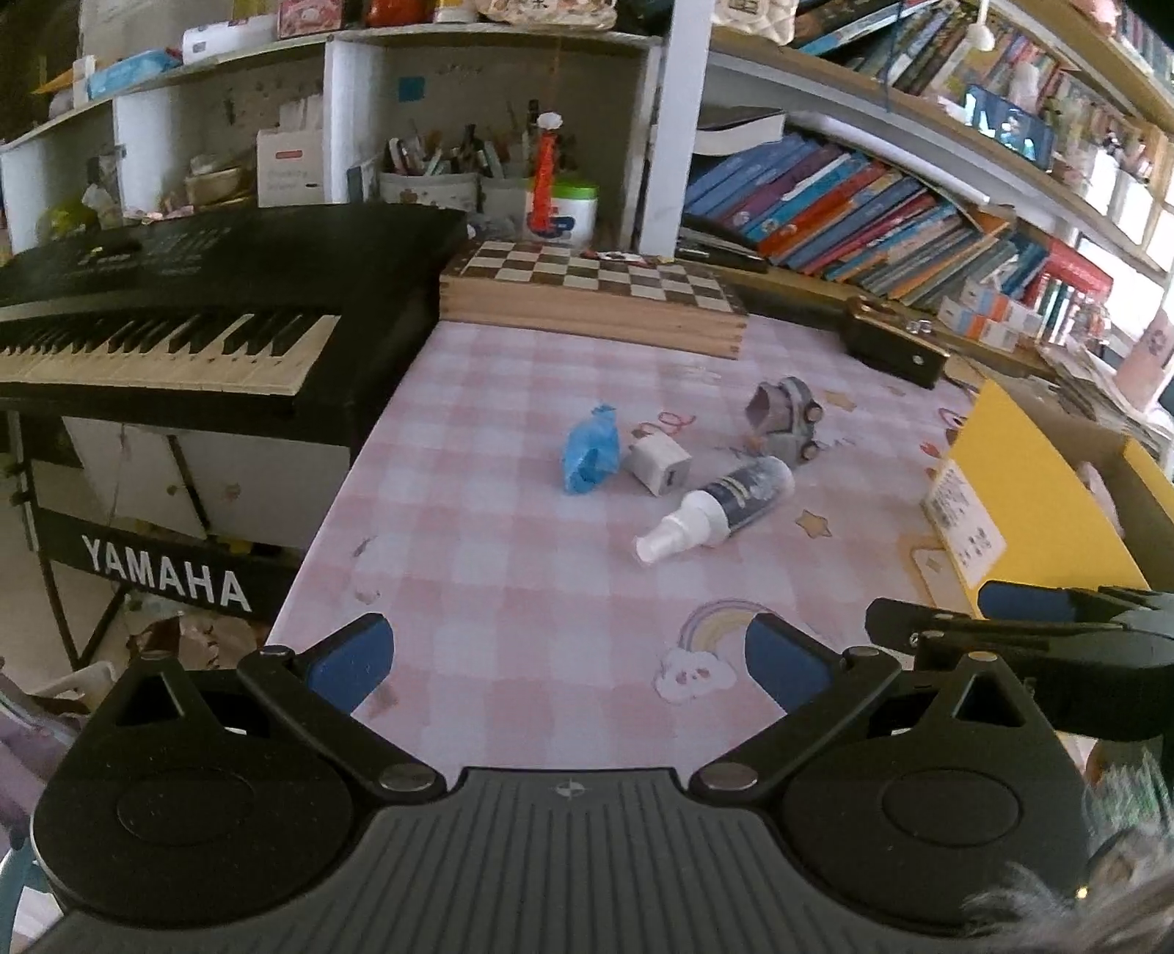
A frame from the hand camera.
If some code reports x(the blue packet seen at (588, 456)) < x(the grey toy truck) for this photo, which way across the image, right or left, does its x-axis run?
=> Right.
Compared with the left side of the image, does the right side show more or less of the grey toy truck?
=> More.
